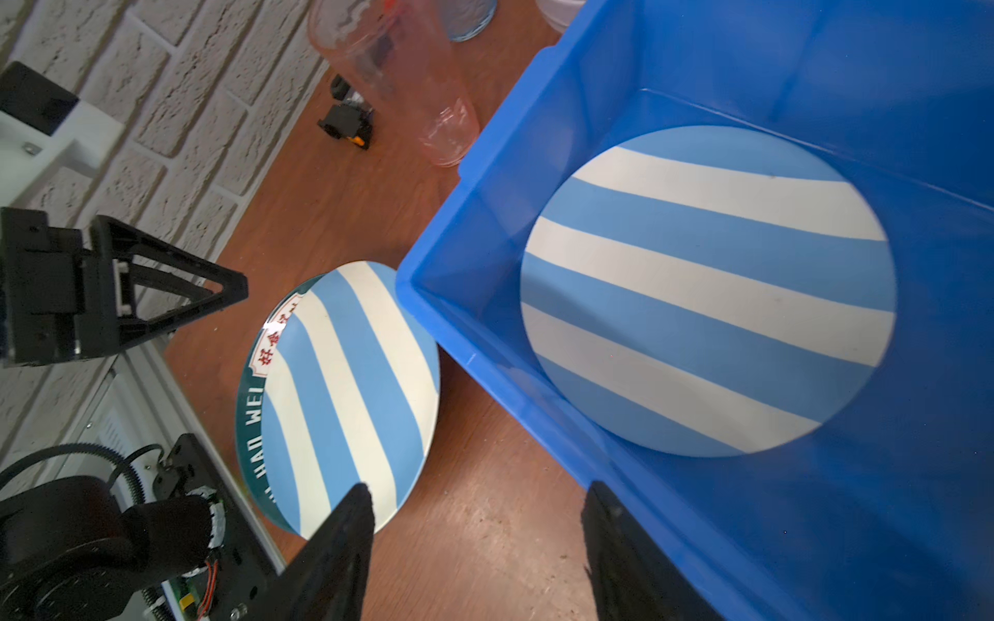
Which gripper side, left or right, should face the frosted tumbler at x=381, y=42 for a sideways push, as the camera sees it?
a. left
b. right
a

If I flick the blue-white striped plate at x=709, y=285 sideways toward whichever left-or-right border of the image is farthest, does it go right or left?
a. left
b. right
a

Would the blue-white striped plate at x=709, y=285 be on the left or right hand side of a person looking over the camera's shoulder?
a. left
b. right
b

